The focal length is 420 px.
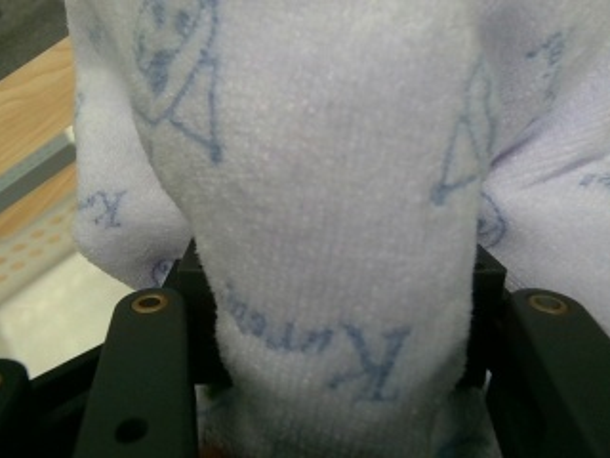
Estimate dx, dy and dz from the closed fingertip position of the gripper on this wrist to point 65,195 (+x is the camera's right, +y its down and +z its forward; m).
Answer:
(-0.151, -0.028, 0.133)

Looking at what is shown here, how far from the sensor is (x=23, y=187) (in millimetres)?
218

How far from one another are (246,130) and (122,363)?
0.038m

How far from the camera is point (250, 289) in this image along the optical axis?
61mm

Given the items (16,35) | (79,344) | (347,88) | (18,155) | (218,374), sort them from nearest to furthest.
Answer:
(347,88) → (218,374) → (79,344) → (18,155) → (16,35)

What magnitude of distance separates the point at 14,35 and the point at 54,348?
1.243 meters

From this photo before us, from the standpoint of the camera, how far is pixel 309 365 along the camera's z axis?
62 millimetres

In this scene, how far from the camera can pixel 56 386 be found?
6.6 centimetres

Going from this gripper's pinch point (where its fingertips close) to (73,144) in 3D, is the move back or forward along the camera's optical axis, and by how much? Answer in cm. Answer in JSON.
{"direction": "forward", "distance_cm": 10.5}

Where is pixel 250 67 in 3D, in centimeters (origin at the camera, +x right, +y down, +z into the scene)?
(-0.7, -2.1, 5.3)

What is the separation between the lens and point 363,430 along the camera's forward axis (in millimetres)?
65

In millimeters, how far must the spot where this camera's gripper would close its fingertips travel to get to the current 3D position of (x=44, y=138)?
300

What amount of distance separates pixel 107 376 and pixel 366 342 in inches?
1.46

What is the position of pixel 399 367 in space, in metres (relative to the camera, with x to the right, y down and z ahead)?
(0.014, 0.021, 0.063)

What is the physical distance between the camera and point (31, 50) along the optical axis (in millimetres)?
1103

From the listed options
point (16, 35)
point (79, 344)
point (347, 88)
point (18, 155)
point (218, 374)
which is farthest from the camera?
point (16, 35)

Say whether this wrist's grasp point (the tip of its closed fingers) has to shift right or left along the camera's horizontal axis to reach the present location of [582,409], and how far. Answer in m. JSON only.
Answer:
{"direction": "right", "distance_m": 0.031}

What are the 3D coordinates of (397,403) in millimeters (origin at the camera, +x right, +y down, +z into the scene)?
(14, 27, 65)

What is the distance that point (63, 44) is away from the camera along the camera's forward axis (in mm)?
332

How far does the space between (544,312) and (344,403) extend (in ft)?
0.125

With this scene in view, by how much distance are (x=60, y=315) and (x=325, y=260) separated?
0.936ft

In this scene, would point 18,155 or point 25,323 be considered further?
point 18,155

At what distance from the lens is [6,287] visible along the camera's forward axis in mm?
274

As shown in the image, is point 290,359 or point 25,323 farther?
point 25,323

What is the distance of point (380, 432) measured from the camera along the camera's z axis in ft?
0.217
